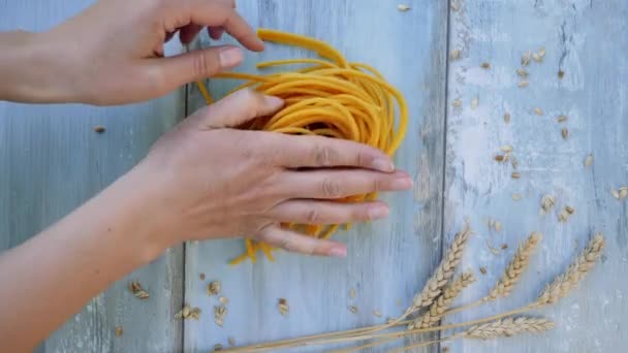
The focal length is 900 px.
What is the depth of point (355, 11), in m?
0.58
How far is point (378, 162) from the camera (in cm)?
52.3
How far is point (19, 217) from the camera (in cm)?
56.9
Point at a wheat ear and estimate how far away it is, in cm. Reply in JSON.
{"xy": [438, 276], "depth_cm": 57.9}
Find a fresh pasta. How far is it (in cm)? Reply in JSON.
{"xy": [323, 109], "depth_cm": 52.3}
